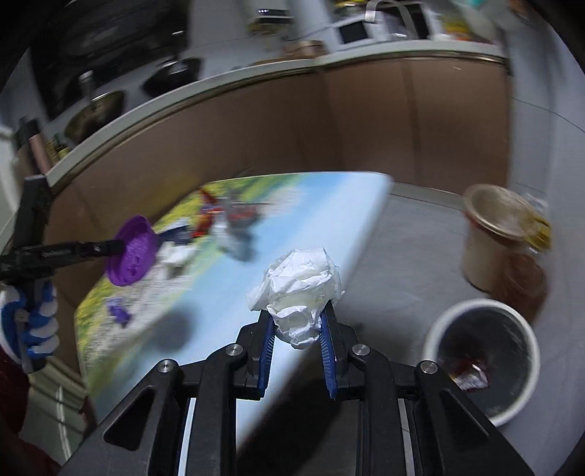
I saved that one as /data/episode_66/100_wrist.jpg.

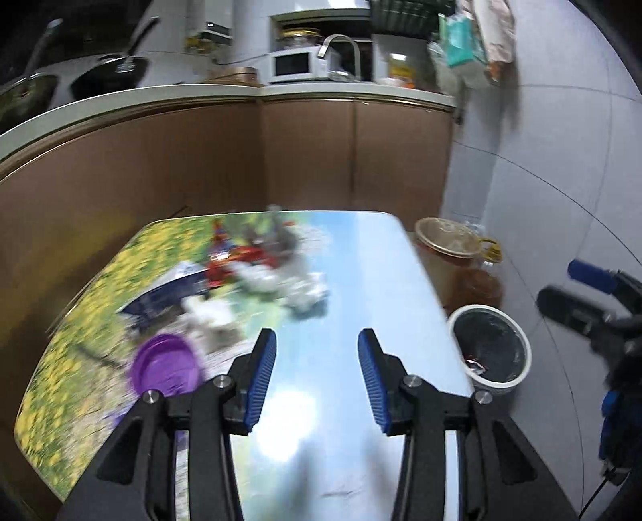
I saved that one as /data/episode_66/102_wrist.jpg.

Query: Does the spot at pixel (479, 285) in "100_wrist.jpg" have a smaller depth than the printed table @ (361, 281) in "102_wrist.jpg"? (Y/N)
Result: N
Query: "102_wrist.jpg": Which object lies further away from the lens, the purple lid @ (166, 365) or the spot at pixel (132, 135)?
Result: The spot at pixel (132, 135)
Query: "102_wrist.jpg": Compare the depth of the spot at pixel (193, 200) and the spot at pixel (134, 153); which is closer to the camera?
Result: The spot at pixel (134, 153)
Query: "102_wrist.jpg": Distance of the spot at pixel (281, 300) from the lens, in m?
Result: 0.296 m
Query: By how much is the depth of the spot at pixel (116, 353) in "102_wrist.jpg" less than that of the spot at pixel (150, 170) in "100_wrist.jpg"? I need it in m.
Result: 0.343 m
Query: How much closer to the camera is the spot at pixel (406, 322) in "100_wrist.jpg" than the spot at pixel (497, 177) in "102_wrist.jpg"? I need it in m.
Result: 0.107 m
